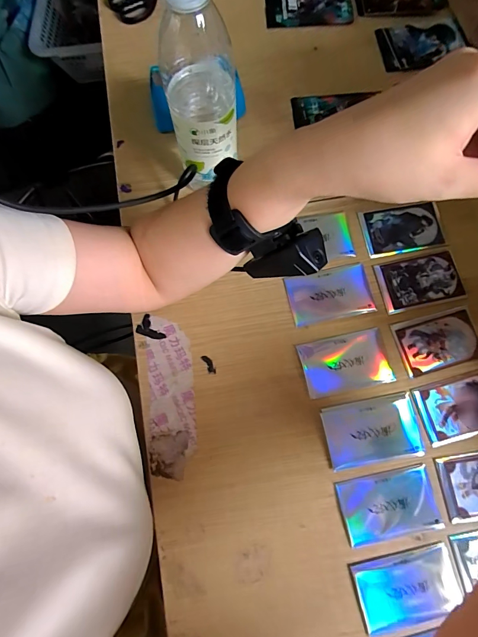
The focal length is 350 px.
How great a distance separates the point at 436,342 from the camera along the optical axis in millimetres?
394

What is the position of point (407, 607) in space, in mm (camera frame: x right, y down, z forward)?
(158, 270, 344)

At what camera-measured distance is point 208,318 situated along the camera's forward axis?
1.304 feet

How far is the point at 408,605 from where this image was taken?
344 mm

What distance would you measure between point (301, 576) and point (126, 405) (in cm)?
23.8

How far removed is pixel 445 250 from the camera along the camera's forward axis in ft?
1.371

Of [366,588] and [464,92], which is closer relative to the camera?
[464,92]

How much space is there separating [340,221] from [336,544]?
0.347 meters

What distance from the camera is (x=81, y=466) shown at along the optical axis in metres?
0.257

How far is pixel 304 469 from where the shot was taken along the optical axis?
367 mm

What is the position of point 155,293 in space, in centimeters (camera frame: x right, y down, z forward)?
(-8.2, -2.4, 34.1)

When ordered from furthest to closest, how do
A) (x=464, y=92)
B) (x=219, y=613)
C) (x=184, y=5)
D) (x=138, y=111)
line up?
(x=138, y=111) > (x=219, y=613) > (x=184, y=5) > (x=464, y=92)

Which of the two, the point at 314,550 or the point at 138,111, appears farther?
the point at 138,111

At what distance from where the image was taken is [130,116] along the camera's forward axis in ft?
1.465

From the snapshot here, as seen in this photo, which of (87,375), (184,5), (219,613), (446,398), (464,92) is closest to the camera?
(464,92)

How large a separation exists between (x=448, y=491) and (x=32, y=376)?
1.308 feet

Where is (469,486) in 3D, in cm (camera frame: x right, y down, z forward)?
(23.1, 16.9, 36.7)

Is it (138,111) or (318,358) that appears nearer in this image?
(318,358)

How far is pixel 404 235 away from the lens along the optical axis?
418mm

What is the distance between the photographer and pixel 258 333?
395 millimetres

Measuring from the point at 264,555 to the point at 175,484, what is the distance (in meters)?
0.110

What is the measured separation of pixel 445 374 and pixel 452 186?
266 mm

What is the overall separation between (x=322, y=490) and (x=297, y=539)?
0.171 feet
